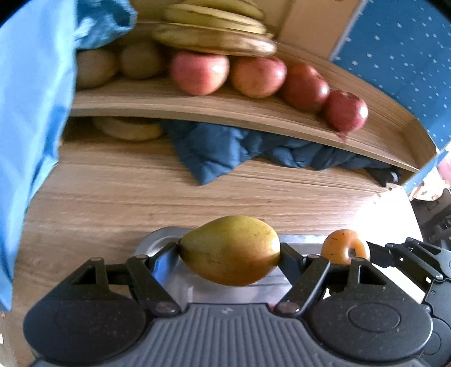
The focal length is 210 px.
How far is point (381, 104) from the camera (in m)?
0.29
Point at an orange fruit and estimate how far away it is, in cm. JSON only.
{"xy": [345, 250], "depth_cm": 13.4}
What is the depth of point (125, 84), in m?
0.20
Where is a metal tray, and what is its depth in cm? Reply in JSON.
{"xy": [158, 240], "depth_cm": 17.8}
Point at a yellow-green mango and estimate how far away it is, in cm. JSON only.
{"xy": [230, 250], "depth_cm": 11.0}
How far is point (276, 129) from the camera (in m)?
0.23
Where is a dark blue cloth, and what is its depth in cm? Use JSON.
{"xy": [225, 152], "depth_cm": 23.4}
